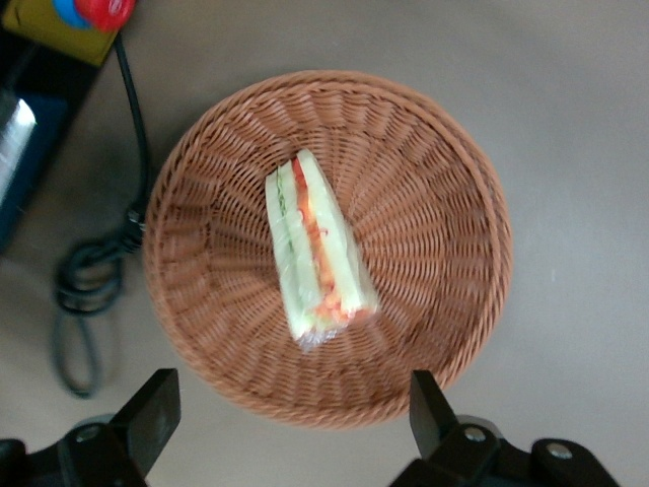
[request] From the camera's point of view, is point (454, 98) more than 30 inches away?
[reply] no
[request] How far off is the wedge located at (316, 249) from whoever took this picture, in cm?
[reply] 26.4 centimetres
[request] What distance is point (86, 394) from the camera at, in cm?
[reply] 40.4 centimetres
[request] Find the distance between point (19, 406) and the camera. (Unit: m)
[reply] 0.412 metres
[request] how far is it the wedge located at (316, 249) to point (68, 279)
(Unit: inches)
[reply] 10.2 inches
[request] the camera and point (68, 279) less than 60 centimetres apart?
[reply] yes
